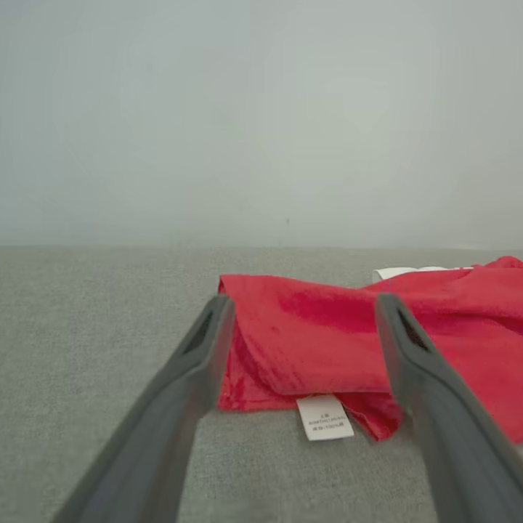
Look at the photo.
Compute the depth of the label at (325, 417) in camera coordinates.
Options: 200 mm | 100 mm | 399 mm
200 mm
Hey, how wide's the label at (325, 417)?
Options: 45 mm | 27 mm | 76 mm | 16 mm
27 mm
